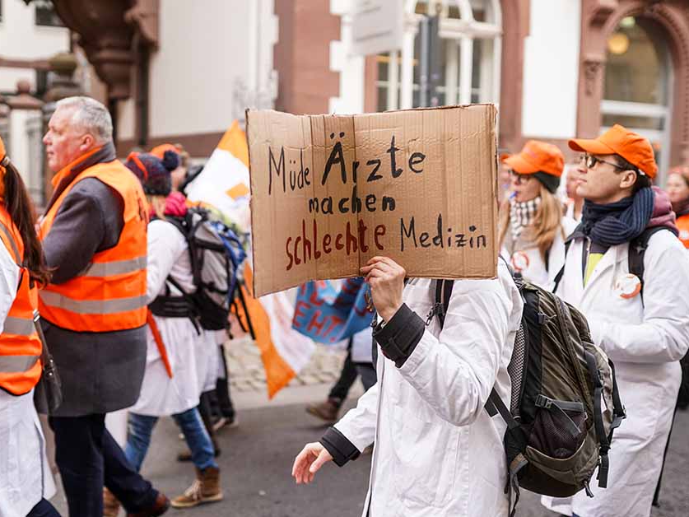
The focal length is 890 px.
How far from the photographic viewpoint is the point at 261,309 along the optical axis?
5695 mm

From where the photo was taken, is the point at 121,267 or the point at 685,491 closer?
the point at 121,267

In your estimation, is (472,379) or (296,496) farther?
(296,496)

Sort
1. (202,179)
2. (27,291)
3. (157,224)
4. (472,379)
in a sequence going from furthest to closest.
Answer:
1. (202,179)
2. (157,224)
3. (27,291)
4. (472,379)

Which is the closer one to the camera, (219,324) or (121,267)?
(121,267)

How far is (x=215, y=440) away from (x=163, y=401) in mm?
974

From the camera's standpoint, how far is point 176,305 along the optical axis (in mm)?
4896

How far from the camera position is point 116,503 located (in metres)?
4.57

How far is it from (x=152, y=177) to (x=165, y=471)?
1764mm

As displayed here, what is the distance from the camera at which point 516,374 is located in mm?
2274

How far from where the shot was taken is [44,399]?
341cm

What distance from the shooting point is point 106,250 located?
3.66 metres

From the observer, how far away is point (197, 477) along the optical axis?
4.85m

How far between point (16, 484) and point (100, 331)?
742 mm

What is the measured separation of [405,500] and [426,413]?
229 mm

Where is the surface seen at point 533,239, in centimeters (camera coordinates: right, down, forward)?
(107, -11, 506)

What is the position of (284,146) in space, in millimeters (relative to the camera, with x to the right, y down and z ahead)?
(-140, -261, 2056)

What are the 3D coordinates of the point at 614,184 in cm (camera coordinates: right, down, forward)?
(106, -29, 352)

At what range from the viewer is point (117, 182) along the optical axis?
3.71 m

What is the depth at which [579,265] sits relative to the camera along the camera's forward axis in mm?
3580

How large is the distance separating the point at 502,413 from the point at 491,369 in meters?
0.17

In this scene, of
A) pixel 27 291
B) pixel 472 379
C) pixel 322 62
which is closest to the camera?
pixel 472 379

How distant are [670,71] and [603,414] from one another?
37.8 ft
